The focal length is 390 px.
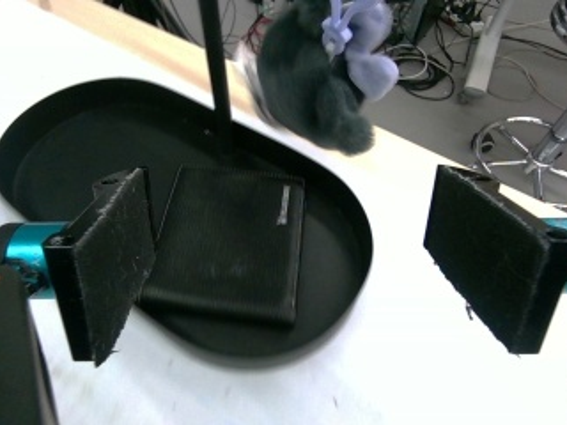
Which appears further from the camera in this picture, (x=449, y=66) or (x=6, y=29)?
(x=449, y=66)

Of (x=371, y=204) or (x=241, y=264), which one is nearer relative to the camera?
(x=241, y=264)

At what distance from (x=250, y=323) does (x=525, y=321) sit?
17.0 centimetres

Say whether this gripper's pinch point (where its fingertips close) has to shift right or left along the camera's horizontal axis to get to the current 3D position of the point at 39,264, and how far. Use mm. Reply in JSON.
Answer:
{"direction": "left", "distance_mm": 51}

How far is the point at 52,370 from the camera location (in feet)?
0.700

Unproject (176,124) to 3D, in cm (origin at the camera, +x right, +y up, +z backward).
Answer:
(-9.2, 7.5, -32.6)

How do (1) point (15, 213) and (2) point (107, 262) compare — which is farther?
(1) point (15, 213)

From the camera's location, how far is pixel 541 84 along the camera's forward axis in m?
1.474

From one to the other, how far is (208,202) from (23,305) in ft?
0.702

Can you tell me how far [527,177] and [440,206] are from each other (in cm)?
128.9

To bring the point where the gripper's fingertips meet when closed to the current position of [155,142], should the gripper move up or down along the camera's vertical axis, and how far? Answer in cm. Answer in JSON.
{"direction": "up", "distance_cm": 6.5}

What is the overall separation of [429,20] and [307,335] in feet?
5.426

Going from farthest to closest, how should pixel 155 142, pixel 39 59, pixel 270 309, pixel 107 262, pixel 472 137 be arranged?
pixel 472 137, pixel 39 59, pixel 155 142, pixel 270 309, pixel 107 262

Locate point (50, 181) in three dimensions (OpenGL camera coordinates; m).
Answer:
(-0.183, 0.024, -0.290)

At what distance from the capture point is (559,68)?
1.535 m

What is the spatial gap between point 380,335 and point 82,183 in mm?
242

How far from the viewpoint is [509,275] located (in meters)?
0.083

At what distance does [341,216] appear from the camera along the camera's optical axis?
277mm

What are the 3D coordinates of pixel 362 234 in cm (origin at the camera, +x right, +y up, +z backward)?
(5.2, -1.5, -25.8)

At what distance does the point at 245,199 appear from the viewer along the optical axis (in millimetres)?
276

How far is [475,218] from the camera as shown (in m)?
0.093

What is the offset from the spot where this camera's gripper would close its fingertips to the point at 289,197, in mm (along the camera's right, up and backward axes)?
(2, 17, -163)

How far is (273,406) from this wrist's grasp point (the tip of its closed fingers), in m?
0.142

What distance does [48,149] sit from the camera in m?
0.308

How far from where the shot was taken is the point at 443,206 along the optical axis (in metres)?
0.106

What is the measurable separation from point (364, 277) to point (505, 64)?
65.04 inches

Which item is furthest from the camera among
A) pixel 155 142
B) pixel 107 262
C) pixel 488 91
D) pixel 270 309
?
pixel 488 91
